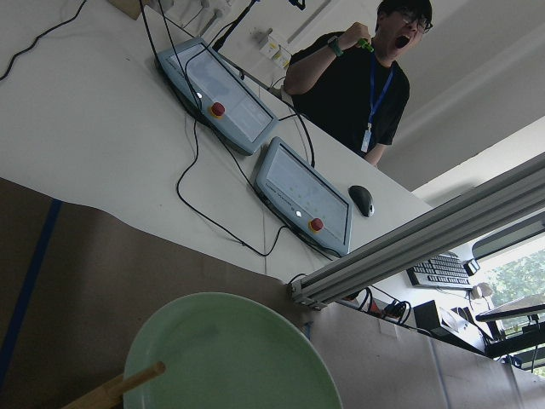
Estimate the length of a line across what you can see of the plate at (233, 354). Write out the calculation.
Real span ~ 16.0 cm
Edge pixels: (129, 351), (314, 351)
Span in the image = 314 - 129 = 185 px
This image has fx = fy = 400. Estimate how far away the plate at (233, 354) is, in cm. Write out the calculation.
Distance = focal length * real span / span in the image = 400 * 16.0 / 185 = 34.6 cm
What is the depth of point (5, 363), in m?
0.353
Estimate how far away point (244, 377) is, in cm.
34.9
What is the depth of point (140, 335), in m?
0.304
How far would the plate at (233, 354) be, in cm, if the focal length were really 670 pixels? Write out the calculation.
Distance = focal length * real span / span in the image = 670 * 16.0 / 185 = 57.9 cm
